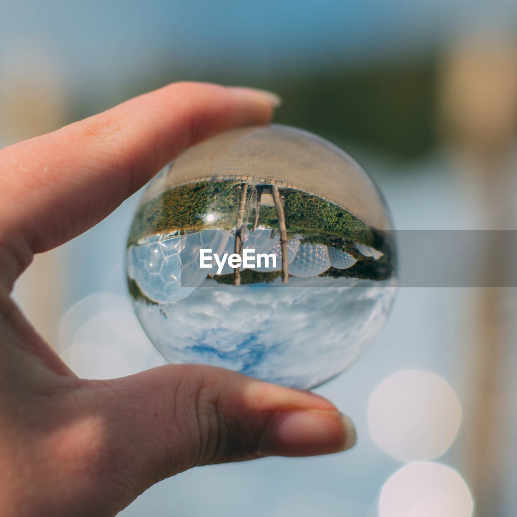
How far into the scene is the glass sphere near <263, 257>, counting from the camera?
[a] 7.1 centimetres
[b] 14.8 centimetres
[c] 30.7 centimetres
[b]
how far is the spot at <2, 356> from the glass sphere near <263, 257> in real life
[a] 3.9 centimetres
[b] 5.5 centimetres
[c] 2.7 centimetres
[b]
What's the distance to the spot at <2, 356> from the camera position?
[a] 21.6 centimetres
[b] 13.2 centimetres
[b]
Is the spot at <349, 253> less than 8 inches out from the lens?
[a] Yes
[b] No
[a]
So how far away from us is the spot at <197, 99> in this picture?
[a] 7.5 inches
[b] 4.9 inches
[a]
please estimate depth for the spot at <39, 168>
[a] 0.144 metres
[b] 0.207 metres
[a]
